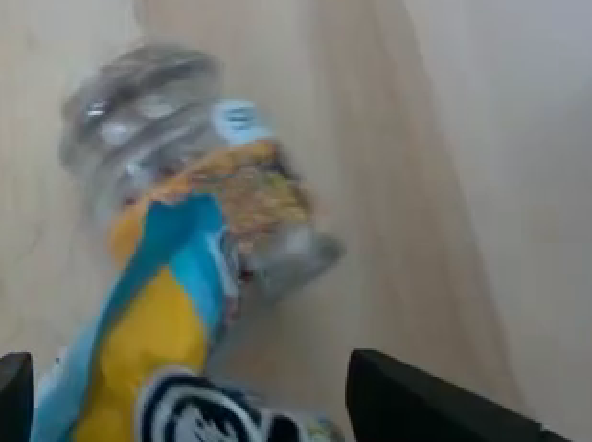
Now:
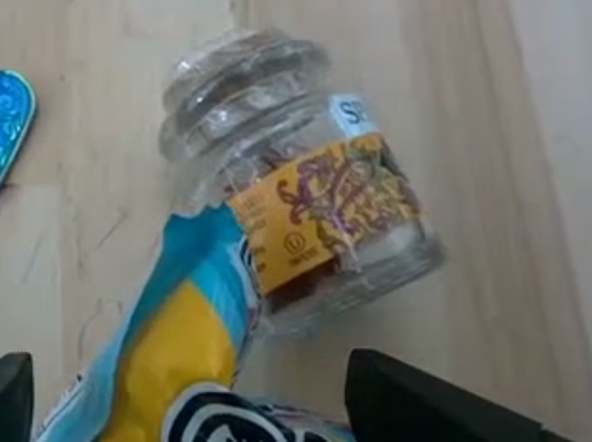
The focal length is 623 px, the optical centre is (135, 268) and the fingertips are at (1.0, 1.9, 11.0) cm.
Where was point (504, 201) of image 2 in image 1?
[408, 194]
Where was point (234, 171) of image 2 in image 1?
[130, 183]
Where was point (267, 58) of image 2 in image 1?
[156, 70]
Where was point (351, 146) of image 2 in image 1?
[240, 153]
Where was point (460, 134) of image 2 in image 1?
[362, 131]
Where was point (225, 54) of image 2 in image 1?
[115, 68]
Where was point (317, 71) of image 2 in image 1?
[205, 80]
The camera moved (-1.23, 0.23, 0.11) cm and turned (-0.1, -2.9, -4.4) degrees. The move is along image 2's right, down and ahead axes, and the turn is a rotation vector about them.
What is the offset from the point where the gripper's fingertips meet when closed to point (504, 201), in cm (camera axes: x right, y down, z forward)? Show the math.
Match in image 1: (408, 194)
Lens distortion: small
Without the rotation = (408, 194) rotated by (0.1, 2.9, 4.4) degrees = (452, 214)
Shift in x = 452 - 504 = -52 px
Pixels from centre = 452 - 135 = 317 px
Depth = (focal length * move right - pixels from centre * move ahead) / shift = (623 * (-1.23) - 317 * 0.11) / (-52) = (-766.29 - 34.87) / (-52) = -801.16 / (-52) = 15.4 cm
Right of the camera = (x - centre x) * depth / focal length = (504 - 135) * 15.4 / 623 = 9.1 cm
Down from the camera = (y - centre y) * depth / focal length = (201 - 268) * 15.4 / 623 = -1.7 cm
Offset = (right, down, depth) - fingertips = (9.1, -1.7, 15.4) - (1.0, 1.9, 11.0) = (8.1, -3.6, 4.4) cm
Between the fingers? no
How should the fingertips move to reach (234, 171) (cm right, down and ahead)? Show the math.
Match in image 1: (130, 183)
Lens distortion: small
Without the rotation = (130, 183) rotated by (0.1, 2.9, 4.4) degrees = (168, 183)
Shift in x = 168 - 234 = -66 px
Pixels from centre = 168 - 135 = 33 px
Depth = (focal length * move right - pixels from centre * move ahead) / shift = (623 * (-1.23) - 33 * 0.11) / (-66) = (-766.29 - 3.63) / (-66) = -769.92 / (-66) = 11.7 cm
Right of the camera = (x - centre x) * depth / focal length = (234 - 135) * 11.7 / 623 = 1.9 cm
Down from the camera = (y - centre y) * depth / focal length = (171 - 268) * 11.7 / 623 = -1.8 cm
Offset = (right, down, depth) - fingertips = (1.9, -1.8, 11.7) - (1.0, 1.9, 11.0) = (0.9, -3.7, 0.7) cm
Between the fingers? no
